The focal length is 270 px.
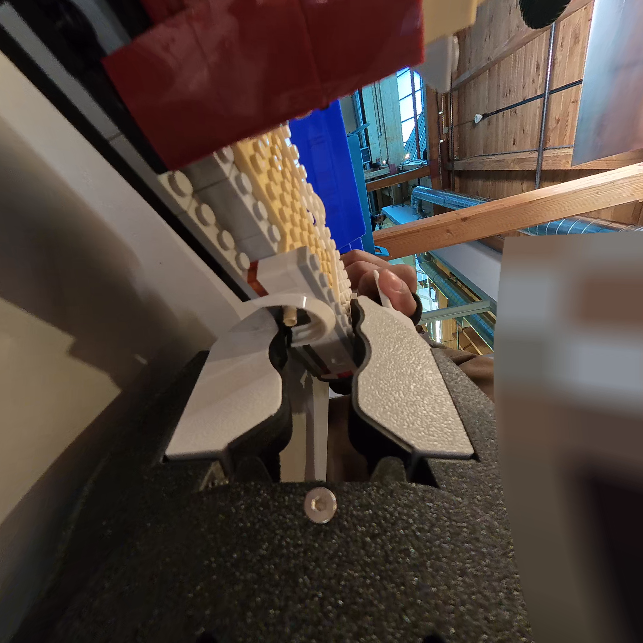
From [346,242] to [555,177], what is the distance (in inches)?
158.25

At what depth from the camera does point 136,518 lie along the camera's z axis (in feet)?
0.17

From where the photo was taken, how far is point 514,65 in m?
3.45

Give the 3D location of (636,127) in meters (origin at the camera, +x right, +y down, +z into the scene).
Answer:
(1.824, -1.127, 1.564)

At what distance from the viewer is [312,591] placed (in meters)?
0.04

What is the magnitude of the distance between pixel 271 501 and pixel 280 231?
0.227 ft

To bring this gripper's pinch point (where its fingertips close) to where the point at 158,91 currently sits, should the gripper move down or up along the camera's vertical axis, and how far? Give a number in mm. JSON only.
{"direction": "up", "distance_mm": 27}

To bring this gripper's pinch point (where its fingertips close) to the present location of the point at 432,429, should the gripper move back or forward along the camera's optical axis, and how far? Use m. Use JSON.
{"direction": "back", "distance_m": 0.077}

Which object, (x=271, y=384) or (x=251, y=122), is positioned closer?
(x=251, y=122)

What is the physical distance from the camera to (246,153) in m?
0.07

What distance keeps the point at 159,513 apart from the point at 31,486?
3.6 cm

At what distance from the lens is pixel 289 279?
3.14 inches

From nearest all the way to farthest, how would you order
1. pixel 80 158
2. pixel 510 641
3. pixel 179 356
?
1. pixel 510 641
2. pixel 80 158
3. pixel 179 356

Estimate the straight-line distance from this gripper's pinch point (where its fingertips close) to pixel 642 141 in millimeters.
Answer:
2619

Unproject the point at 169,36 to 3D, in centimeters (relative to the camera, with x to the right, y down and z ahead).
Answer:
(-2.2, -4.1, 3.9)

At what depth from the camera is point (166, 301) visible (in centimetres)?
11.6

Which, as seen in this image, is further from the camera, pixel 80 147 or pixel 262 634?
pixel 80 147

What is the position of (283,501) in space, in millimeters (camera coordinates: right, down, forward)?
(-7, 33, 50)

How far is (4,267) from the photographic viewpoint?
0.06 meters

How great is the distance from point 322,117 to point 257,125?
1.224ft

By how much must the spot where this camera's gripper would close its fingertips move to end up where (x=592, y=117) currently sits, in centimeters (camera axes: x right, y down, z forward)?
(156.3, -116.7, 140.9)

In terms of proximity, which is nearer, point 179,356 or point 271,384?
point 271,384

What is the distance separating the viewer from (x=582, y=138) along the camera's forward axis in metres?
1.61

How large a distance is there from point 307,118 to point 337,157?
6.4 cm

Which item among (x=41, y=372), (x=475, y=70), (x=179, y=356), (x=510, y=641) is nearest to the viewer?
(x=510, y=641)

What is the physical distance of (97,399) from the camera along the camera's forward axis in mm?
79

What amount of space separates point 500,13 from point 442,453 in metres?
5.70
